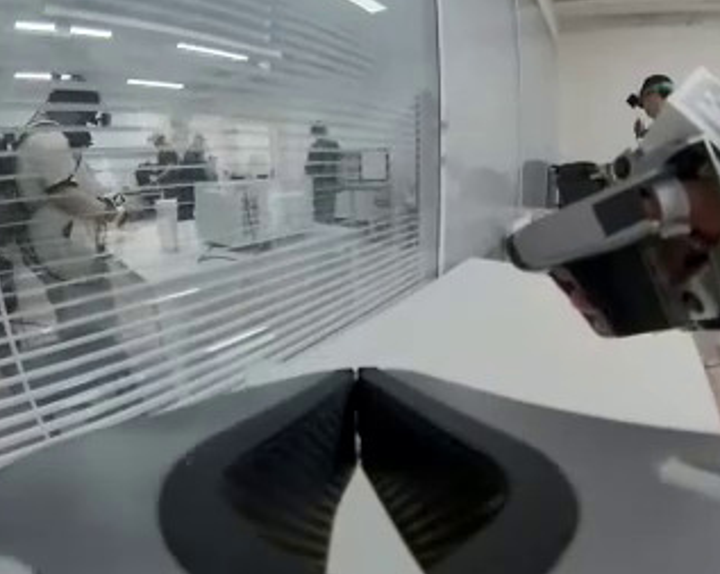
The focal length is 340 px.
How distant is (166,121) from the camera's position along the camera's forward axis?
33.5 cm

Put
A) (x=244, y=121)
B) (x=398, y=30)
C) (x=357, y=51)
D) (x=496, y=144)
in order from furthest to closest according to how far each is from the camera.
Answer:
1. (x=496, y=144)
2. (x=398, y=30)
3. (x=357, y=51)
4. (x=244, y=121)

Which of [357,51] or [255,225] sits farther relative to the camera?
[357,51]

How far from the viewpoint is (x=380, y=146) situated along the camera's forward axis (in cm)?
68.2

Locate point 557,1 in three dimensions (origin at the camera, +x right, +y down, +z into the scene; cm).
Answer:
(217.3, -287.7, 249.1)

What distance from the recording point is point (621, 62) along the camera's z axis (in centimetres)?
259.0

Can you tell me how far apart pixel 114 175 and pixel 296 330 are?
0.38 m

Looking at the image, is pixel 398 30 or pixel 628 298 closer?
pixel 628 298

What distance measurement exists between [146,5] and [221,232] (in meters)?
0.31

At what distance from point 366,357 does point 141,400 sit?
1.140 ft

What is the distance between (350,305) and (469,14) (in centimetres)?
105.0

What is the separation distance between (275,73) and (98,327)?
0.42 meters

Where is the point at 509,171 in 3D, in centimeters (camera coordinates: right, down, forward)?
(72.6, -52.9, 149.3)

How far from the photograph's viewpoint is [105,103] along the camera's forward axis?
0.27 metres

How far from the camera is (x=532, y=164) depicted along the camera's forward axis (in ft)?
6.39

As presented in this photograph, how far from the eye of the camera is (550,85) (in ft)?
7.96

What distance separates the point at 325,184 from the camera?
586mm

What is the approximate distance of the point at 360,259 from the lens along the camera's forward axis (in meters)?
0.70

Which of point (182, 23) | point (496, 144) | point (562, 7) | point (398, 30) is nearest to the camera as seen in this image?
point (182, 23)

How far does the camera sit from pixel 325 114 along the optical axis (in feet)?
1.77

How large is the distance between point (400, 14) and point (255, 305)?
718 mm

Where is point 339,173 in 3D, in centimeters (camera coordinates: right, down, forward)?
(-3.8, -21.0, 60.5)

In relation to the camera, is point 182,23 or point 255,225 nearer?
point 182,23
